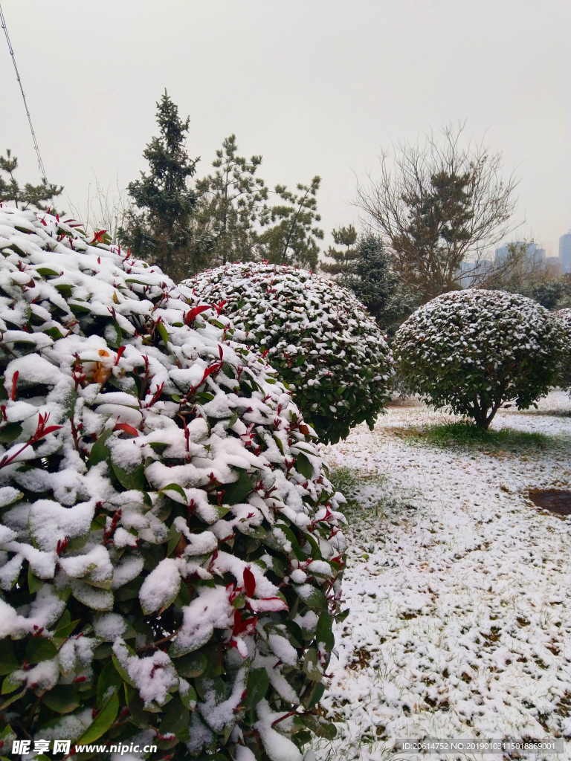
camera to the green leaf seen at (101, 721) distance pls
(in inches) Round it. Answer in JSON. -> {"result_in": 25}
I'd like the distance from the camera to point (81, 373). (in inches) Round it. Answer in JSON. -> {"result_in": 29}
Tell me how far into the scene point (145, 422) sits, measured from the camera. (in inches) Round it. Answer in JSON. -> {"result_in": 29}
